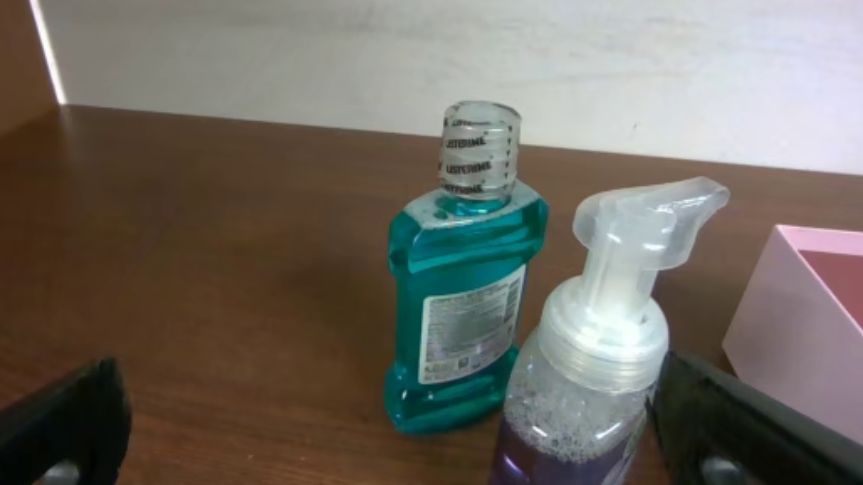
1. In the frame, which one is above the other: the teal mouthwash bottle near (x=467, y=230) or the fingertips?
the teal mouthwash bottle near (x=467, y=230)
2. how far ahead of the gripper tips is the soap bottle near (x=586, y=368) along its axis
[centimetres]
around 6.0 centimetres
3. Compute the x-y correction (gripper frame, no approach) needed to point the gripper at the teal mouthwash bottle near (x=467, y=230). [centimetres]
right: 3.0 centimetres / down: 4.2 centimetres
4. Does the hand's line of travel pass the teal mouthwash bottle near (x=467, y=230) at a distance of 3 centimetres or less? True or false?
false
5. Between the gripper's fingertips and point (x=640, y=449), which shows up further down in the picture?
point (x=640, y=449)
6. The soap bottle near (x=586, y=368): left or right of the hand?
right
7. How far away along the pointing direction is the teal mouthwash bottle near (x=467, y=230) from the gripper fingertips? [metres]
around 0.125 metres
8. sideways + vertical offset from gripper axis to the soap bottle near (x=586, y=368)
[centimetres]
right: 6.1 centimetres / down: 5.5 centimetres
